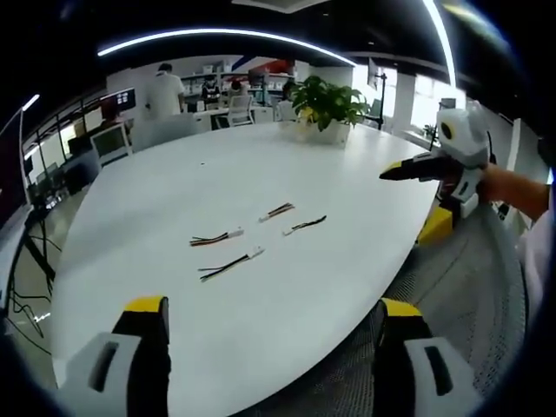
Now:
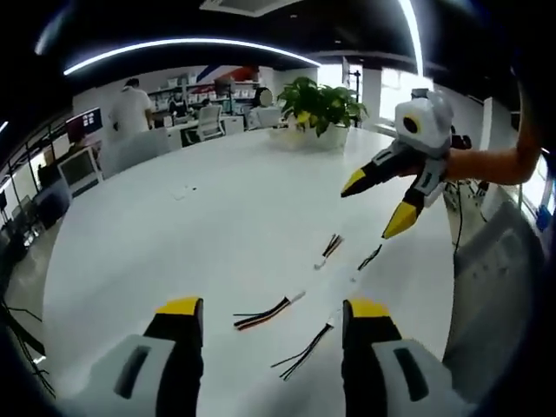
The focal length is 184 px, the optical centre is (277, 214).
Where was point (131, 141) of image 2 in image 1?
[161, 121]
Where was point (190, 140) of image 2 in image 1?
[220, 125]
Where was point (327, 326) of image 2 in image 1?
[246, 256]
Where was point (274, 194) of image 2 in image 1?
[259, 172]
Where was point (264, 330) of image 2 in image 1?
[205, 249]
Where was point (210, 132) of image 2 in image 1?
[240, 120]
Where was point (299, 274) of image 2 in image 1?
[245, 222]
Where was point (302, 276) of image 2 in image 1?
[247, 224]
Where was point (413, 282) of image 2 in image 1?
[341, 251]
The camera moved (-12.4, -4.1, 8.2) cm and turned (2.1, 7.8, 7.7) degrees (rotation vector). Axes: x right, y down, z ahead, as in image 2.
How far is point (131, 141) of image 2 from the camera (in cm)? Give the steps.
Match in image 1: (161, 121)
Lens distortion: too large to triangulate
Depth by eye ≈ 72.8 cm
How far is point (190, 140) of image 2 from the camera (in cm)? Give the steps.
Match in image 1: (220, 125)
Lens distortion: too large to triangulate
Depth by eye ≈ 287.6 cm
